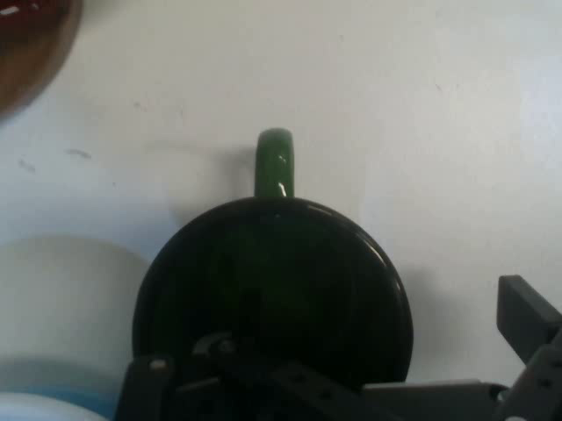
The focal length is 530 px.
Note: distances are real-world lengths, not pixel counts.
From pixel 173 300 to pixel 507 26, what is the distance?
0.192 m

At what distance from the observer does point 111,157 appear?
24.8cm

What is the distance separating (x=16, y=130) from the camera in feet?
0.811

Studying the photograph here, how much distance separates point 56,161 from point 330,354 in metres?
0.154

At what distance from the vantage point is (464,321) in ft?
0.828

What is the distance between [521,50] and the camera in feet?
0.806

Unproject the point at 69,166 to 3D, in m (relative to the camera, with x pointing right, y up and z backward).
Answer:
(-0.098, 0.020, -0.248)

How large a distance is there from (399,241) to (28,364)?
0.604ft

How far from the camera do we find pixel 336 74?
24.6 cm

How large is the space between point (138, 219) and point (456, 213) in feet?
0.488

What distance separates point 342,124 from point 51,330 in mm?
168

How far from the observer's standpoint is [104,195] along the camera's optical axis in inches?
9.79

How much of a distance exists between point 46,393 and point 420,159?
0.205m

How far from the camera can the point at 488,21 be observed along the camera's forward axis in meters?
0.245

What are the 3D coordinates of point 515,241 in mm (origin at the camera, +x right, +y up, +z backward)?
(109, -15, -250)

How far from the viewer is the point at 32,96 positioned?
0.805 ft

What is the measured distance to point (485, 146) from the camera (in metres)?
0.248

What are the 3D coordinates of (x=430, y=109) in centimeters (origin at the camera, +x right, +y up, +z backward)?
(6.9, 4.7, -24.7)
